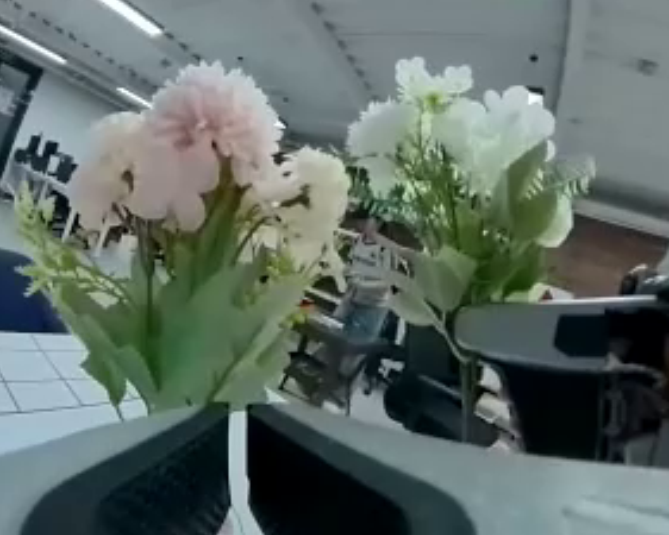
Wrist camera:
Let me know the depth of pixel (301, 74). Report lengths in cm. Its depth is about 353 centimetres.
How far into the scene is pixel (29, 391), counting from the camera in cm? Depth: 28 centimetres.
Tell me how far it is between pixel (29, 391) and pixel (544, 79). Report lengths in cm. approx 342 centimetres
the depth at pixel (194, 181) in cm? Depth: 14 centimetres.
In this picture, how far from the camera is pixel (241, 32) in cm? 294 centimetres.
